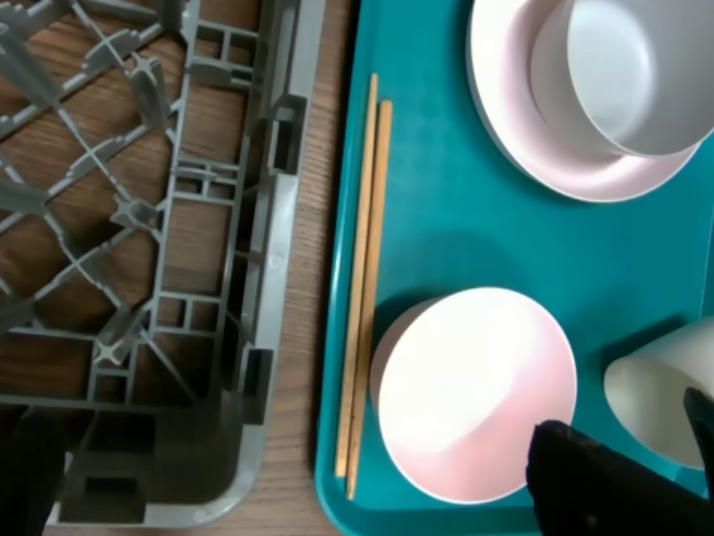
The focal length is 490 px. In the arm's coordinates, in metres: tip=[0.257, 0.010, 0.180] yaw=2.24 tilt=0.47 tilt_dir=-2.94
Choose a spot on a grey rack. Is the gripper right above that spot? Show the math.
Grey rack: at (275, 296)
Where the gripper would land: (235, 336)
Offset right in the picture ≈ 0.013 m
Offset up in the picture ≈ 0.019 m
Picture right, in the arm's axes = (cos(yaw), sin(yaw)) = (cos(2.24), sin(2.24)) = (-0.620, 0.784)
Picture up, in the arm's axes = (-sin(yaw), cos(yaw)) = (-0.784, -0.620)
Move = offset right · picture right + offset up · picture up = 0.013 · (-0.620, 0.784) + 0.019 · (-0.784, -0.620) = (-0.023, -0.002) m
Goal = tip + move = (0.257, 0.010) + (-0.023, -0.002) = (0.234, 0.008) m
Distance to move = √((-0.023)² + (-0.002)²) = 0.023 m
Lined up (within 0.02 m)? 0.023 ≥ 0.02, so no
